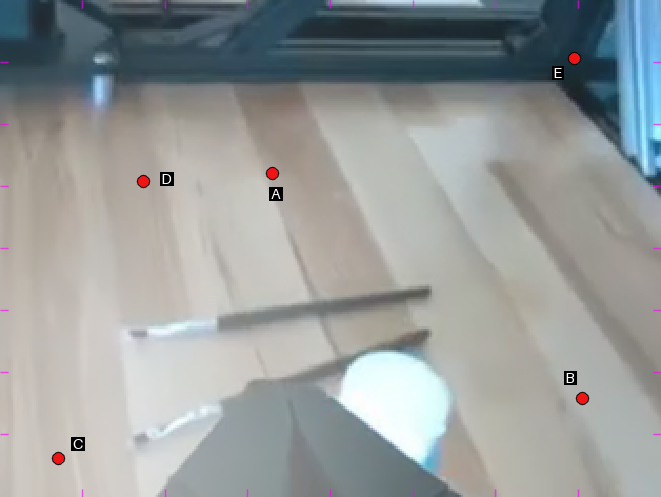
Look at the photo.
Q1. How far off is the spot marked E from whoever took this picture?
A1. 571 mm

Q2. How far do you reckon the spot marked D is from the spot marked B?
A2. 233 mm

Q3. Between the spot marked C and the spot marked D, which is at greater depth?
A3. the spot marked D

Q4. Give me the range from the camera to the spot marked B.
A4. 356 mm

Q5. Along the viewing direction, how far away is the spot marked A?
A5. 442 mm

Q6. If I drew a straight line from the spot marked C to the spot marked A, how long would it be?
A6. 210 mm

